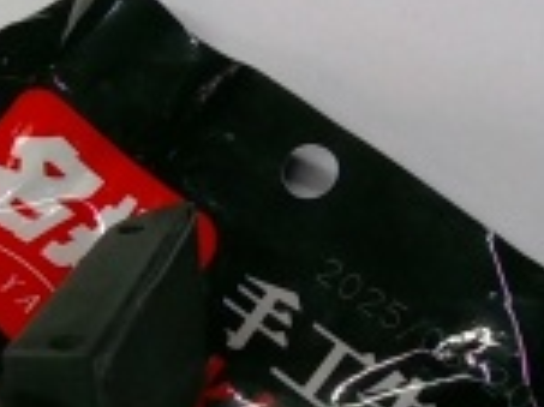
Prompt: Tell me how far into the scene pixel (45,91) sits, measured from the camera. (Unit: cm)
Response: Approx. 10.3 centimetres

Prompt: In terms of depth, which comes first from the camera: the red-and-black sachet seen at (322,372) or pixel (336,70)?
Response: The red-and-black sachet seen at (322,372)

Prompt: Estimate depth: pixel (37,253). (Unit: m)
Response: Approx. 0.098 metres

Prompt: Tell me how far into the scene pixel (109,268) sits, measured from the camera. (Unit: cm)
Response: Approx. 7.3 centimetres

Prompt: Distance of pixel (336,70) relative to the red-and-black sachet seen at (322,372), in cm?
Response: Approx. 6.0 centimetres

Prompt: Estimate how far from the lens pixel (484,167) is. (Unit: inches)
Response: Approx. 4.7 inches

